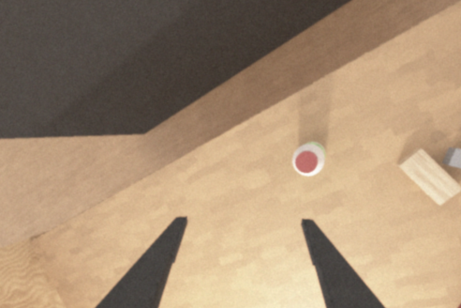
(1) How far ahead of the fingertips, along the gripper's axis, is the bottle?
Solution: roughly 192 mm
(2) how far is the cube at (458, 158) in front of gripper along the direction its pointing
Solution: roughly 205 mm
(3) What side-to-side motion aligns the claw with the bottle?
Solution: 84 mm right
